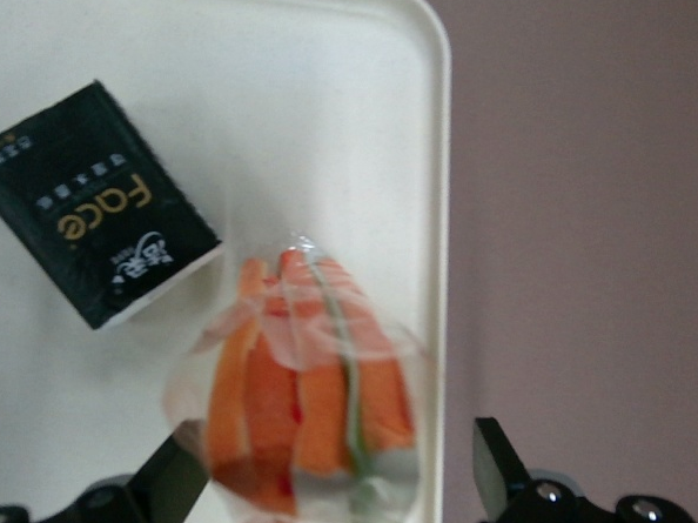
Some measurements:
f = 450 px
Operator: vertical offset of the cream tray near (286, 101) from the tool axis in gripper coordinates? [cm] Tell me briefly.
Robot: You'd move 12.1 centimetres up.
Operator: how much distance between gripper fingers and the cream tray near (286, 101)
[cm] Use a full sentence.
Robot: Right now, the cream tray near (286, 101) is 13.9 centimetres from the gripper tips.
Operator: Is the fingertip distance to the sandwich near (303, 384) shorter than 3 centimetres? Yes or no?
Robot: no
